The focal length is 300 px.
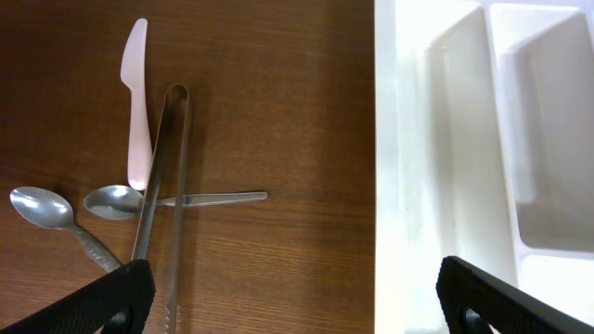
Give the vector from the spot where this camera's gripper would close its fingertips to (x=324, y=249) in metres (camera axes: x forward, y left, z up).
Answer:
(0.144, -0.022, -0.031)

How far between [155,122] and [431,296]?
0.885ft

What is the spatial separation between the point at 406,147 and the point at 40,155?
0.316 m

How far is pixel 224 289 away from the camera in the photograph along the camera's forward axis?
23.0 cm

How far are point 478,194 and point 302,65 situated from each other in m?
0.187

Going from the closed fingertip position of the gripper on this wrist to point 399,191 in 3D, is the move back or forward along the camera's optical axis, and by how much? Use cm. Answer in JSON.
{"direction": "forward", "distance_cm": 10.8}

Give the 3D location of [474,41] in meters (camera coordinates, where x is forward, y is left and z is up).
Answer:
(0.250, -0.148, 0.106)

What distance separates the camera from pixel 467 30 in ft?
0.850

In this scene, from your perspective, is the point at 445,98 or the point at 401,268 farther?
the point at 445,98

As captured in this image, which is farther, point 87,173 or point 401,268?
point 87,173

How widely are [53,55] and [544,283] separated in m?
0.446

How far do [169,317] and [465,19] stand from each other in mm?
341

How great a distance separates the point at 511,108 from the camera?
0.272 metres

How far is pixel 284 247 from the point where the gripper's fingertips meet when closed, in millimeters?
147

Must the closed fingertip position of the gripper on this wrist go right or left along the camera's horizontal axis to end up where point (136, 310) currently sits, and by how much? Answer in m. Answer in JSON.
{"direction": "left", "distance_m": 0.046}

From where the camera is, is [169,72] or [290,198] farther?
[169,72]

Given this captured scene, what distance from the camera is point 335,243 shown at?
240 mm

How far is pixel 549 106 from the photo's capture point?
0.859 ft

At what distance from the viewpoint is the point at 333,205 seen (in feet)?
0.816

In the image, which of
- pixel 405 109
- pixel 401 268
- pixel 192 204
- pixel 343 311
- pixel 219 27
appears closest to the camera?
pixel 401 268

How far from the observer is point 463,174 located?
24.6 centimetres

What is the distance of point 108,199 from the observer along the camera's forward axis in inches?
9.08

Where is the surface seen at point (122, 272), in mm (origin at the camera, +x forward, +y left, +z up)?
(81, 48, -28)

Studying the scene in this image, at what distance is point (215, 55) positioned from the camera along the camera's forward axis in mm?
287

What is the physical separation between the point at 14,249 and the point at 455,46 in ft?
1.334

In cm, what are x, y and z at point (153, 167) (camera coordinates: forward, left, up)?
(25.2, 12.1, 0.0)

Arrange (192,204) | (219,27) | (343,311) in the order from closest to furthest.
1. (343,311)
2. (192,204)
3. (219,27)
